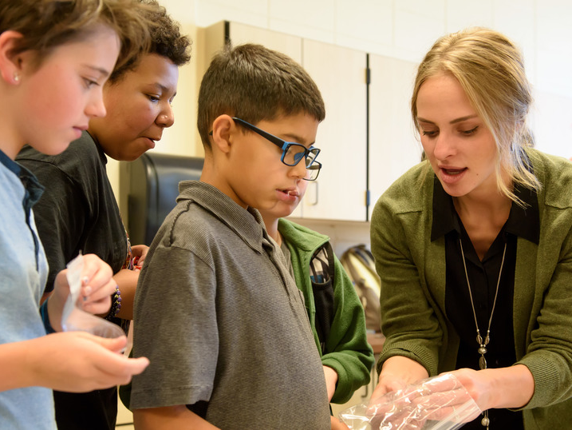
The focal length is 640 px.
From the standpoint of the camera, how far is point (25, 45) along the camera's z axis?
0.70m

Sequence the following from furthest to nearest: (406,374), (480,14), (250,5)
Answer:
(480,14), (250,5), (406,374)

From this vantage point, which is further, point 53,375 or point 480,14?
point 480,14

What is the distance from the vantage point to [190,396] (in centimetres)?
80

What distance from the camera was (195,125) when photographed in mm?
2845

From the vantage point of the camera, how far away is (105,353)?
611mm

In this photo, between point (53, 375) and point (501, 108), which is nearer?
point (53, 375)

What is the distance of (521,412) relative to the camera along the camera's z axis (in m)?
1.36

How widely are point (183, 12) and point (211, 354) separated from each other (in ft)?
7.25

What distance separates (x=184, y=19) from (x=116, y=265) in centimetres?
186

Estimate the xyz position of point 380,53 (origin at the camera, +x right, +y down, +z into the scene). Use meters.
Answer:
(0.52, -0.88, 3.51)

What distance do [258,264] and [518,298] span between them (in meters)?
0.61

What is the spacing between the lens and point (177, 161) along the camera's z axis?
245cm

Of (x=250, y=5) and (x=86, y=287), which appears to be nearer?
(x=86, y=287)

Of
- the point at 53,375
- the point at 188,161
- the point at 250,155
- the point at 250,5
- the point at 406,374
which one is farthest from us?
the point at 250,5

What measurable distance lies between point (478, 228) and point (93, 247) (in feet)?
2.66

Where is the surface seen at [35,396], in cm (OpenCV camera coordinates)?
(-28, 20, 73)

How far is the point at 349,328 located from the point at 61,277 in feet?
2.45

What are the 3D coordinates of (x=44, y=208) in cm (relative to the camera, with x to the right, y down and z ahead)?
(-36, -1, 97)

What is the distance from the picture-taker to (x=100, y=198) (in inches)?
43.4

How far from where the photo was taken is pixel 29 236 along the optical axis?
2.44ft

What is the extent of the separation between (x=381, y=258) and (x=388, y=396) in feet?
1.20

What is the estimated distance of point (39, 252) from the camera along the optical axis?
2.52 ft
